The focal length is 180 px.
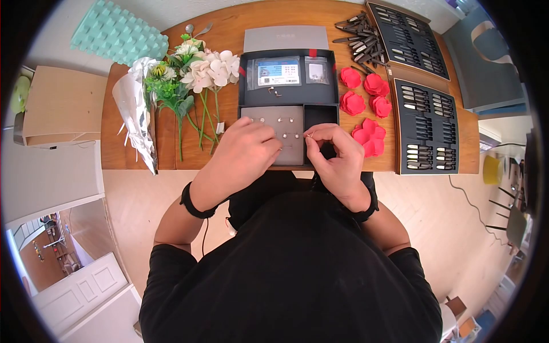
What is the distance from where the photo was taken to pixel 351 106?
0.320 m

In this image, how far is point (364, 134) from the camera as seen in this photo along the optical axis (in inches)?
12.85

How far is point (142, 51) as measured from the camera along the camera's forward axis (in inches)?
11.36

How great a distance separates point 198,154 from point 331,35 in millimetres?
443

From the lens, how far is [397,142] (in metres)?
0.316

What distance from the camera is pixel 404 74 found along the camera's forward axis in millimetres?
278

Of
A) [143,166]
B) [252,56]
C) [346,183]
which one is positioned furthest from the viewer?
[143,166]

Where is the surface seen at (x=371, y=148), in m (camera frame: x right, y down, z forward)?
(0.213, -0.051, 0.325)

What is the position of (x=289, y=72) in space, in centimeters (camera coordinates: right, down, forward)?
(4.1, -22.0, 34.0)

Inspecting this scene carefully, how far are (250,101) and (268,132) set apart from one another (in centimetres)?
12.9

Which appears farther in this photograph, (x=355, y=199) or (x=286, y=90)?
(x=286, y=90)

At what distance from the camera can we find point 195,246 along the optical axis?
1.286 ft

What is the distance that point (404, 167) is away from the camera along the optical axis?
1.013ft

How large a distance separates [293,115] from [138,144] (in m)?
0.411

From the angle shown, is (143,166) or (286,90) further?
(143,166)

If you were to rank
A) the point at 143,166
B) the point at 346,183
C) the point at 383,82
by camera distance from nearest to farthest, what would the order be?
the point at 346,183, the point at 383,82, the point at 143,166

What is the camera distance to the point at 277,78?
346 millimetres

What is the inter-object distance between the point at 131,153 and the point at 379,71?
746 millimetres

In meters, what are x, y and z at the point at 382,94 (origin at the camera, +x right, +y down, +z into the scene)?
(0.247, -0.172, 0.302)

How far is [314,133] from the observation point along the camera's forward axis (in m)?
0.265

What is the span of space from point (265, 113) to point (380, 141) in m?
0.253

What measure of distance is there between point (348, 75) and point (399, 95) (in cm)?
12.8

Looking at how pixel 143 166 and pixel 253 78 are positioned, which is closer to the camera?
pixel 253 78
